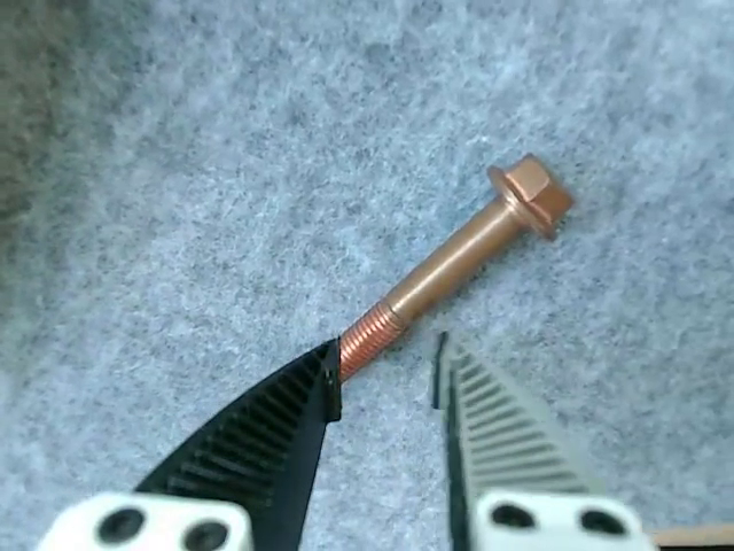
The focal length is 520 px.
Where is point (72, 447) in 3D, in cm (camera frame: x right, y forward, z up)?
(-8.3, 14.7, -4.9)

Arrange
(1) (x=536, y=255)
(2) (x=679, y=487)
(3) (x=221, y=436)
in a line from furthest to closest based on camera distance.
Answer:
(2) (x=679, y=487) > (1) (x=536, y=255) > (3) (x=221, y=436)

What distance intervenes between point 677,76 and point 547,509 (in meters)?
0.09

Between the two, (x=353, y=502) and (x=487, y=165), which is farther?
(x=353, y=502)

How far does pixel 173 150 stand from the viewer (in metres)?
0.11

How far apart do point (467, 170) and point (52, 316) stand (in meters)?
0.11

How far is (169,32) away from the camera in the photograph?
103mm

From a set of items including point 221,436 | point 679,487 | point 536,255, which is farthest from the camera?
point 679,487

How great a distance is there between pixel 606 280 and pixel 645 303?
12 mm

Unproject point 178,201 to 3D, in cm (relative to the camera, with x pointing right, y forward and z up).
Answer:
(-4.2, 11.7, 1.7)

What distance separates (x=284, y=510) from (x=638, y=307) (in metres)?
0.09

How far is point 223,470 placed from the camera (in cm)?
8.6

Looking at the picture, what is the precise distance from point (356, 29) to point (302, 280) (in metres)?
0.06

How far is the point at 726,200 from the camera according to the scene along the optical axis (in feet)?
0.37

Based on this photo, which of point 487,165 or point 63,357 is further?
point 63,357

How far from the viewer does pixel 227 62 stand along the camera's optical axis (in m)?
0.10

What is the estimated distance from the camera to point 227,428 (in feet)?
0.31

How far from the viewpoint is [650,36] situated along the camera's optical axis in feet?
0.33

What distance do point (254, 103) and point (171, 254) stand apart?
0.04 metres

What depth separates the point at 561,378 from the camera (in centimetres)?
13.4

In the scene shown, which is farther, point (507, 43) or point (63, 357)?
point (63, 357)

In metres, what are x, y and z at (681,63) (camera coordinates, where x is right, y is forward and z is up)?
(0.062, 0.102, 0.042)

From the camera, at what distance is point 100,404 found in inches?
5.56
